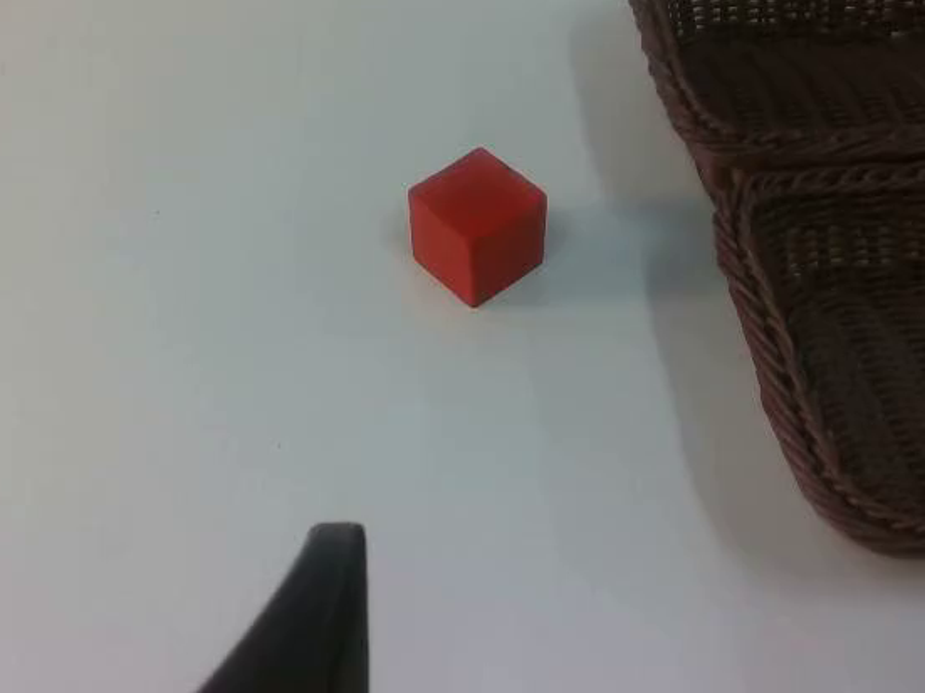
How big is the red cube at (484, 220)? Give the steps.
Real span ≈ 7.2 cm
Opposite edges: (419, 262), (537, 187)
Span in pixels = √((537 − 419)² + (262 − 187)²) = 140 px
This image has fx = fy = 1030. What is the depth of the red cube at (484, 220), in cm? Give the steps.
Depth = focal length × real span / span in pixels = 1030 × 7.2 / 140 = 53.0 cm
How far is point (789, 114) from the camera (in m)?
0.57
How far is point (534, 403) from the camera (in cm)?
47.7
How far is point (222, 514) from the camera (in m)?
0.45
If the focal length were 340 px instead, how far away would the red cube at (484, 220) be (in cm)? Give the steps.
Depth = focal length × real span / span in pixels = 340 × 7.2 / 140 = 17.5 cm
